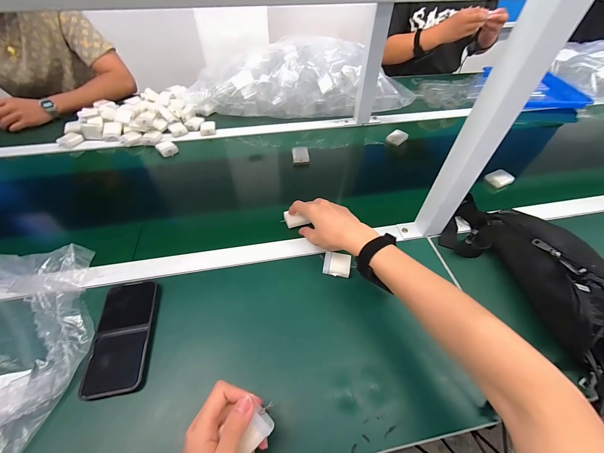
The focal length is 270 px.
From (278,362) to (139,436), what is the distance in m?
0.19

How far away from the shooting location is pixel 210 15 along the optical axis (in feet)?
3.96

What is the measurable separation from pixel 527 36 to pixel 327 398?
1.641 ft

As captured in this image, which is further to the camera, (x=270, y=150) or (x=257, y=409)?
(x=270, y=150)

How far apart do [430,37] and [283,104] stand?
66.9cm

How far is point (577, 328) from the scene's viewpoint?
36.6 centimetres

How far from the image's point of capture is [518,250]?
47.4 centimetres

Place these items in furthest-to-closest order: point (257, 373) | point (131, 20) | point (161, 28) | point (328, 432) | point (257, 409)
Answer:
point (161, 28)
point (131, 20)
point (257, 373)
point (328, 432)
point (257, 409)

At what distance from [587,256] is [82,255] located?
0.86 meters

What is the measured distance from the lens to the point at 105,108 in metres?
0.78

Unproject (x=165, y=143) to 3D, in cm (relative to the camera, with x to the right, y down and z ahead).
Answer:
(-37.0, -22.3, 71.8)

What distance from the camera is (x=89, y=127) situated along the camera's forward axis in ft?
2.41

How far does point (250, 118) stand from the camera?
0.83 metres

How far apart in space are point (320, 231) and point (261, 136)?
1.858 feet

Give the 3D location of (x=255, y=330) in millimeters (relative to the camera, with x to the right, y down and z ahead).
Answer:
(-75, 169, 432)

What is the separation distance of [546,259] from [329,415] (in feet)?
1.40

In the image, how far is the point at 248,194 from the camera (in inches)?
75.00

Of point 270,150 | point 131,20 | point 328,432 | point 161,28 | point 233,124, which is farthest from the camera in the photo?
point 270,150

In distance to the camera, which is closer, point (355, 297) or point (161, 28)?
point (355, 297)

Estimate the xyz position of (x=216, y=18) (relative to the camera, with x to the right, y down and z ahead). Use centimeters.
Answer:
(-39.5, -96.5, 122.9)

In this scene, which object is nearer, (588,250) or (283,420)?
(283,420)

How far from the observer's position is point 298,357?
41.4 centimetres

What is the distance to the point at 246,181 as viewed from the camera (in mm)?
1863
